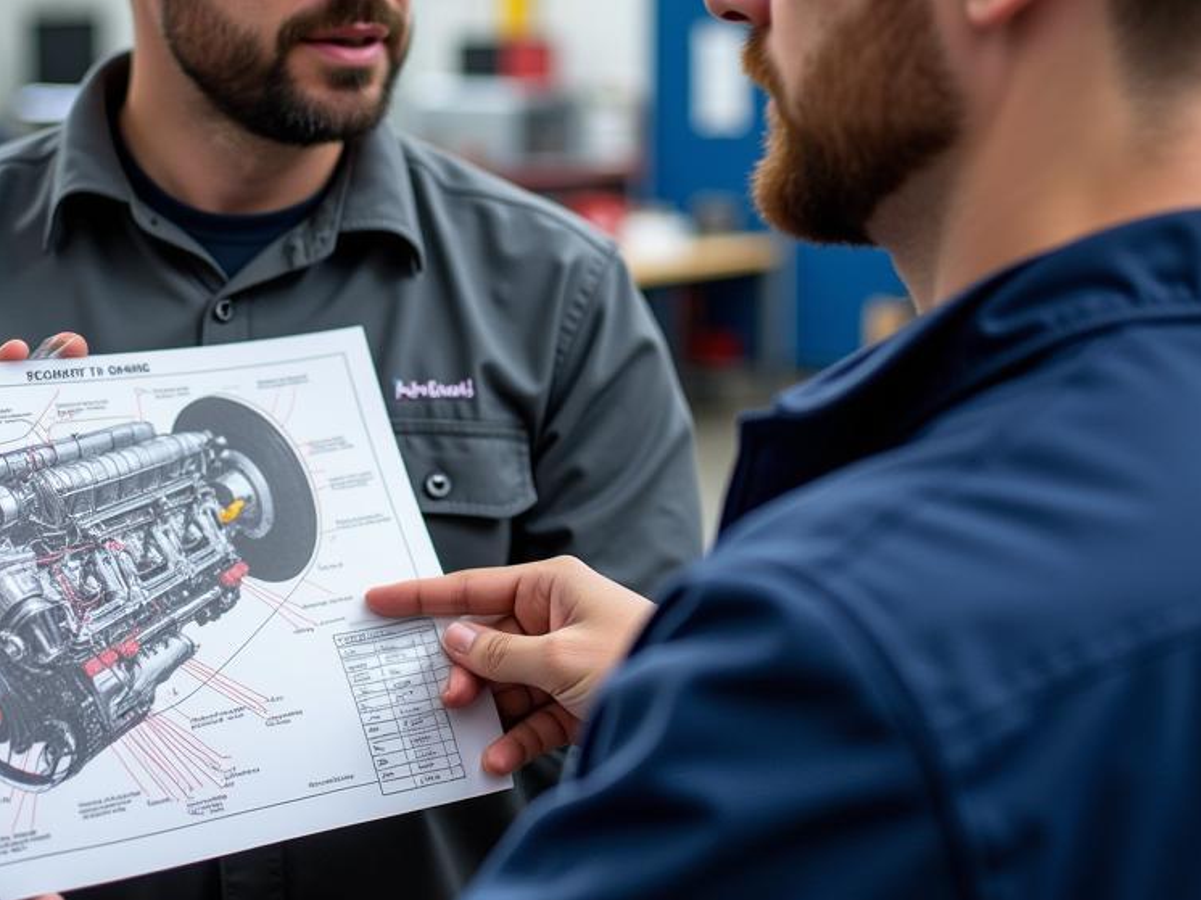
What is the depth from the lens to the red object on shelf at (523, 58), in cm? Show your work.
Edge pixels: (498, 61), (554, 61)
True size parallel to the image plane ≈ 32.1 cm
Size in pixels = 554 - 498 = 56 px
Focal length ≈ 1730 px
Distance = focal length * true size / size in pixels = 1730 * 32.1 / 56 = 991.7 cm
